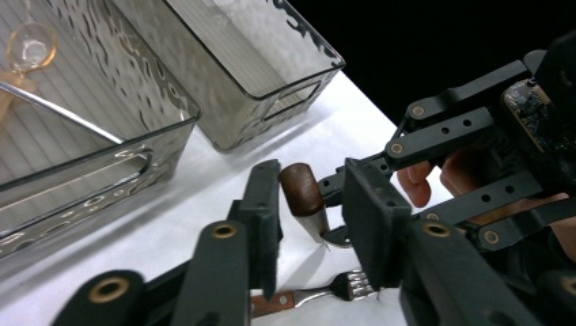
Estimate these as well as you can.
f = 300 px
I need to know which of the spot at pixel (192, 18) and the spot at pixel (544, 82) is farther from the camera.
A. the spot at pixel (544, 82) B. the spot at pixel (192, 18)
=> B.
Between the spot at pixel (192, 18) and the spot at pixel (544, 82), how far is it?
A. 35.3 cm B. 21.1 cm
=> A.
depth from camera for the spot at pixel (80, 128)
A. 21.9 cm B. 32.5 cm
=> A.
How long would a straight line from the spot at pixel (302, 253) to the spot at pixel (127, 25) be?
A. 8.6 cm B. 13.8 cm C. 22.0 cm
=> C.
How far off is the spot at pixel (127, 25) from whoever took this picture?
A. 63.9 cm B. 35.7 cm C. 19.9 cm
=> C.
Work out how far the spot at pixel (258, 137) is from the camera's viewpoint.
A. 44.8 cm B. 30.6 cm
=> B.
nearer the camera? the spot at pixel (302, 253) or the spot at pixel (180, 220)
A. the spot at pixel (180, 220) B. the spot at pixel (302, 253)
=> A.
